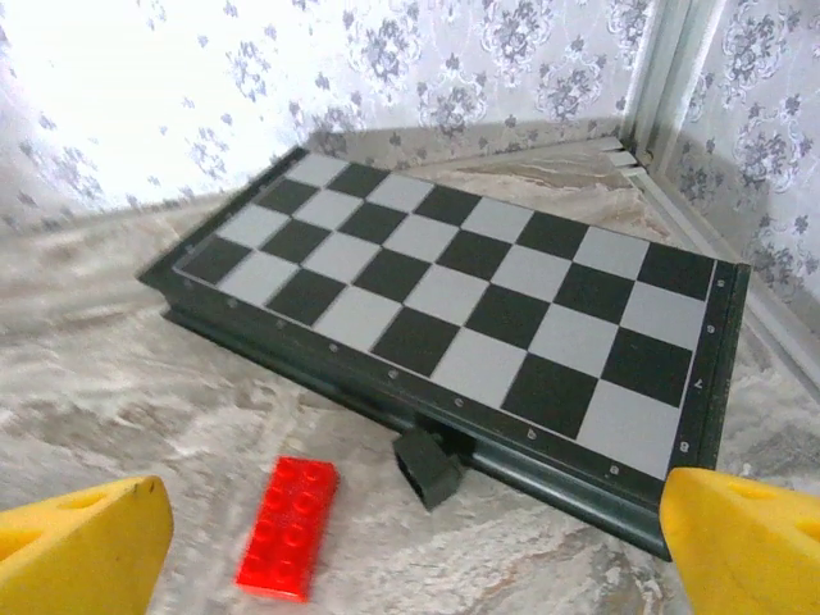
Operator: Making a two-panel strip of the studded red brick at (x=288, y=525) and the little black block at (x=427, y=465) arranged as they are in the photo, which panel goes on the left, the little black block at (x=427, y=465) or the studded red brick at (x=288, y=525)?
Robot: the studded red brick
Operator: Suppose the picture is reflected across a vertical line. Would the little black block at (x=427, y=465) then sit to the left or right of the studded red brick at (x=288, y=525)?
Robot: left
